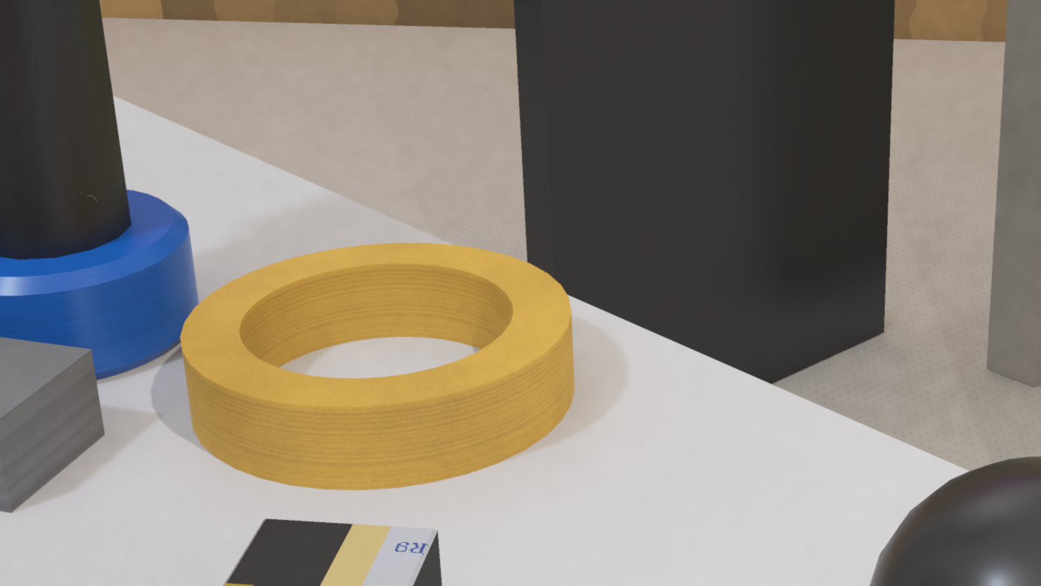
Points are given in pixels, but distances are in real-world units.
Prompt: What distance is there between pixel (x=206, y=105) and pixel (x=1014, y=66)?
Response: Looks like 185 cm.

Prompt: What distance is there between pixel (x=17, y=171) and pixel (x=626, y=52)?
Response: Looks like 161 cm.

Prompt: What distance is there between pixel (x=870, y=17) and pixel (x=204, y=117)?
Response: Looks like 163 cm.

Prompt: What's the depth of pixel (x=1014, y=66) in this frame?
Response: That's 227 cm.

Prompt: I want to know how far pixel (x=626, y=52) is from the camera.
Response: Depth: 210 cm.

Prompt: Where along the depth axis is pixel (x=17, y=171), counting from the camera?
Response: Around 53 cm.

Prompt: Tell me the distance between the camera and pixel (x=206, y=105).
Response: 366 cm, roughly.

Prompt: Depth to pixel (x=204, y=117), please.
Response: Around 360 cm.

